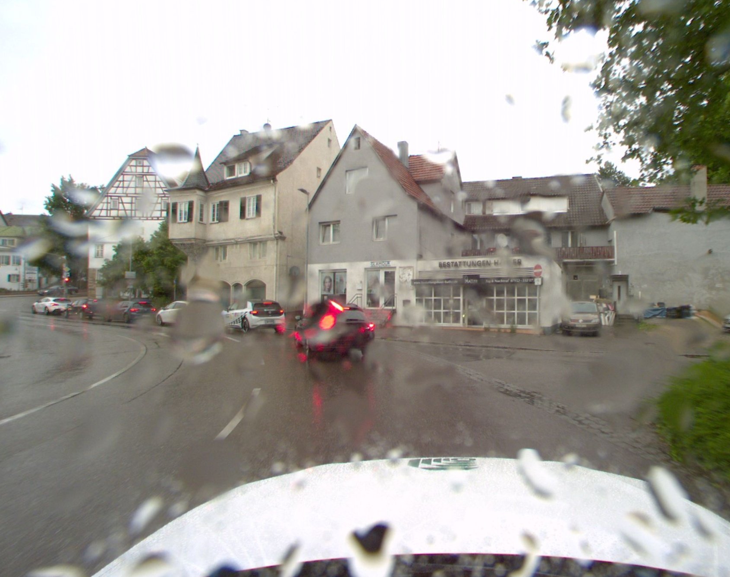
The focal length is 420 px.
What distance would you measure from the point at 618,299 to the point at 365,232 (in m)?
18.1

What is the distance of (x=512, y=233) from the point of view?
97.2 feet

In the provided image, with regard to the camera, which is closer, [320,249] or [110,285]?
[320,249]

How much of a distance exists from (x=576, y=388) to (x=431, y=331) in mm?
12238

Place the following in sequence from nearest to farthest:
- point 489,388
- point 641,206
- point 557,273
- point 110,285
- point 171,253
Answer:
point 489,388 → point 557,273 → point 641,206 → point 171,253 → point 110,285

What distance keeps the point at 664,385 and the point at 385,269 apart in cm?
1997

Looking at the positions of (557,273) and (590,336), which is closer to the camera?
(590,336)

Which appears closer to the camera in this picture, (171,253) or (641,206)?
(641,206)

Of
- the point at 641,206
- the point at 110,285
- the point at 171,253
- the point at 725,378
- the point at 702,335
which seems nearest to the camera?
the point at 725,378

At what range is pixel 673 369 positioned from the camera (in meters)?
4.74

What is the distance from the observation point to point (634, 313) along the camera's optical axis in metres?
24.1

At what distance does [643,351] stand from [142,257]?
161 feet

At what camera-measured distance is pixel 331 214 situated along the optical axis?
85.9 feet

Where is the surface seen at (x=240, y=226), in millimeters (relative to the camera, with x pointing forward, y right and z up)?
(30595, -8133, 4125)

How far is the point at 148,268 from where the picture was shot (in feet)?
140

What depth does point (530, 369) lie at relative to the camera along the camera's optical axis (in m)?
9.38

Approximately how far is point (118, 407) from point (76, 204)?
8097 cm

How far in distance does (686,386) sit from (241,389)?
22.6 feet

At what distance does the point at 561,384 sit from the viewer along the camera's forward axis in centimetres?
751

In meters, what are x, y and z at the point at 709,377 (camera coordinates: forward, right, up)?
(3.38, 3.19, -0.81)

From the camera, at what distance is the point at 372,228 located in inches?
966

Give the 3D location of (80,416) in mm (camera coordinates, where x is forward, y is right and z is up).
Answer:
(6574, -3865, -1775)

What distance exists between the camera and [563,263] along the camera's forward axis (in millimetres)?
27373
